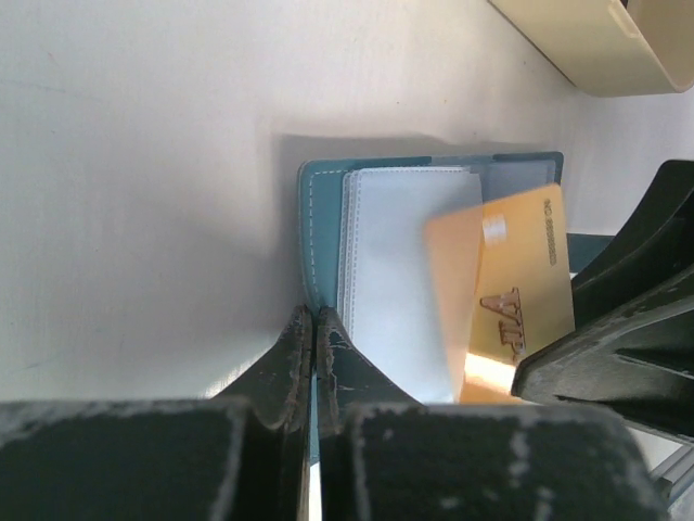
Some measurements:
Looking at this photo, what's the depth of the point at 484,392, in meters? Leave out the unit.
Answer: 0.19
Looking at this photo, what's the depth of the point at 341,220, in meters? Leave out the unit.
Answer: 0.15
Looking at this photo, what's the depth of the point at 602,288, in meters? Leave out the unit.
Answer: 0.19
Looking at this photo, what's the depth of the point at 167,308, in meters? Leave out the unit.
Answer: 0.12
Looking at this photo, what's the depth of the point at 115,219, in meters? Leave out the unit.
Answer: 0.11
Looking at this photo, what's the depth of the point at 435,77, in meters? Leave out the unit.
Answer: 0.17
